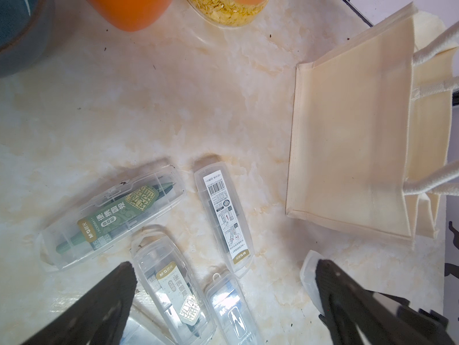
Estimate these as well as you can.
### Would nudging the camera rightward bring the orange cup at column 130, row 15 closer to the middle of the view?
no

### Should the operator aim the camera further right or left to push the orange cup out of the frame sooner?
right

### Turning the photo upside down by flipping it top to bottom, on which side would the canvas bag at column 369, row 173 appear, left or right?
right

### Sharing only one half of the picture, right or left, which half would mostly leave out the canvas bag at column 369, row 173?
left

